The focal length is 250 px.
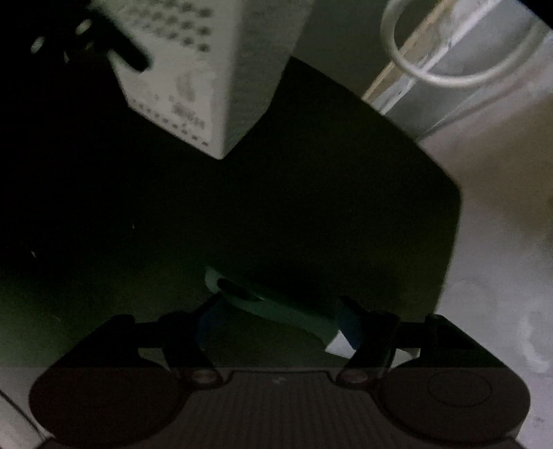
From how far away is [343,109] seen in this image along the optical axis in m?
0.221

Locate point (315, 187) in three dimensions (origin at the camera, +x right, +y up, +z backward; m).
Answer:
(0.028, 0.039, -0.197)

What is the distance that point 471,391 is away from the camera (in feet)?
0.130

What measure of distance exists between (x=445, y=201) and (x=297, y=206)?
0.172 meters

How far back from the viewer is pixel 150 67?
11.4 centimetres

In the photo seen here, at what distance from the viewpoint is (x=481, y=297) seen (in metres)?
0.167

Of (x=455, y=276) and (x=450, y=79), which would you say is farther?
(x=450, y=79)

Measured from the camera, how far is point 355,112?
225 mm

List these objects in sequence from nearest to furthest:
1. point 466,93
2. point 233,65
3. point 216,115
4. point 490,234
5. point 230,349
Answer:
point 233,65, point 216,115, point 230,349, point 490,234, point 466,93

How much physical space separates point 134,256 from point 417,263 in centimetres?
22.9

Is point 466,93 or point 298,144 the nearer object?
point 298,144

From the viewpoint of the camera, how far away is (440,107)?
36.7cm

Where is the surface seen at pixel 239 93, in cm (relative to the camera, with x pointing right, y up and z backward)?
(-2.3, 8.1, -12.7)

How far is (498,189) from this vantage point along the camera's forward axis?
196mm

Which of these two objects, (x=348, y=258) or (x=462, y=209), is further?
(x=462, y=209)

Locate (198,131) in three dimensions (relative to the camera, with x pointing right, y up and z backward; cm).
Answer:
(-5.6, 7.3, -15.9)

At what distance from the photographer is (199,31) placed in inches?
3.08

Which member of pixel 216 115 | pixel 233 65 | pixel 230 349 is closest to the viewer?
pixel 233 65

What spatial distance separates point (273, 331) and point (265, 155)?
0.425ft

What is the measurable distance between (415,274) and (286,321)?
0.127 metres

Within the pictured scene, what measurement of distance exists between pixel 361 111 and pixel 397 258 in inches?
5.81

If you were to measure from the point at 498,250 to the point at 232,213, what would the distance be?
233 mm

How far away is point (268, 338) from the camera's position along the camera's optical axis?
16.5 centimetres
